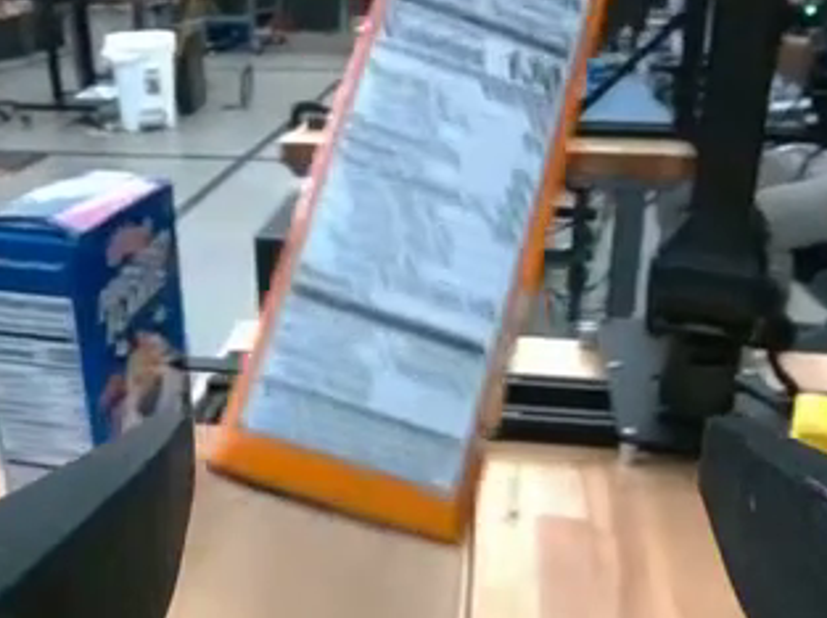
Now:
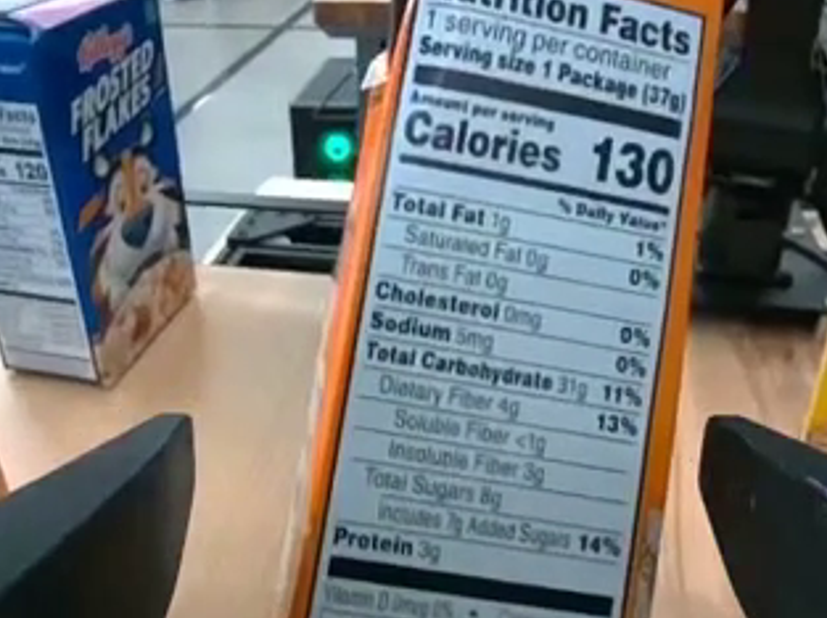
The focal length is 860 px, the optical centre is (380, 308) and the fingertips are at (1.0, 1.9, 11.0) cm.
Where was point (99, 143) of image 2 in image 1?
[121, 327]
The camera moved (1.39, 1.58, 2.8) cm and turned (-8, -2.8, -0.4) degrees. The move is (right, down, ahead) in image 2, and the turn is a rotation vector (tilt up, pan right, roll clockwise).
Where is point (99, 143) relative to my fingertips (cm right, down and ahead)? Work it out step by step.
In image 1: (121, 327)
Lens distortion: small
Corrected for the turn = (121, 327) rotated by (8, 2.8, 0.4) degrees = (165, 205)
Disparity in x = 165 - 99 = 66 px
Pixels from centre = 165 - 380 = -215 px
Depth = (focal length * move right - pixels from centre * move ahead) / disparity = (860 * 1.39 - (-215) * 2.8) / 66 = (1195.4 - (-602)) / 66 = 1797.4 / 66 = 27.2 cm
Right of the camera = (x - centre x) * depth / focal length = (99 - 380) * 27.2 / 860 = -8.9 cm
Down from the camera = (y - centre y) * depth / focal length = (143 - 308) * 27.2 / 860 = -5.2 cm
From the fingertips = (right, down, depth) - fingertips = (-8.9, -5.2, 27.2) - (1.0, 1.9, 11.0) = (-9.9, -7.1, 16.2) cm
Between the fingers? no
